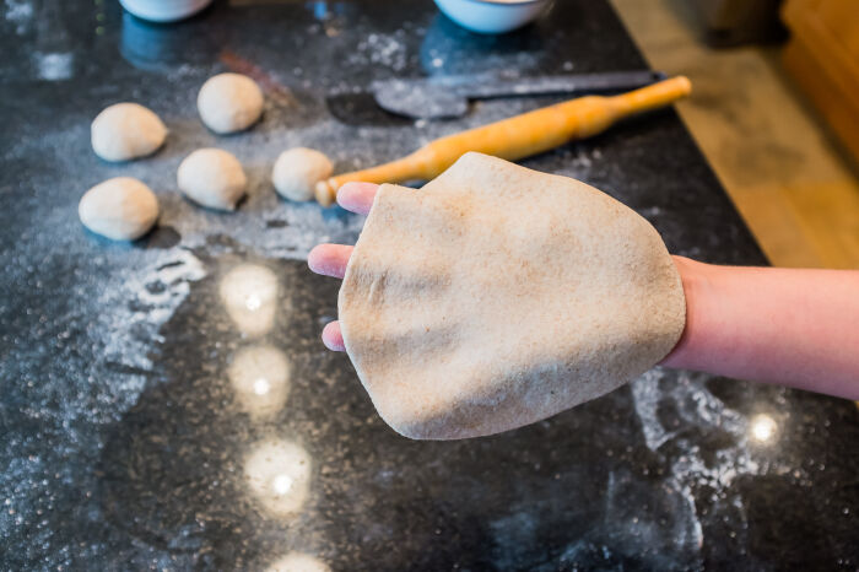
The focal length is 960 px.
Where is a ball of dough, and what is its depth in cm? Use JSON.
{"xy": [119, 209], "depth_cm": 64.9}
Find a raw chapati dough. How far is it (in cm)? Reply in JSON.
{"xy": [503, 298], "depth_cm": 53.0}
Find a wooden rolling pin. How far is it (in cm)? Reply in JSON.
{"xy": [518, 135], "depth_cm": 70.3}
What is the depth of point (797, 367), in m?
0.55
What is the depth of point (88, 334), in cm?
62.8
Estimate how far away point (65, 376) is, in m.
0.61
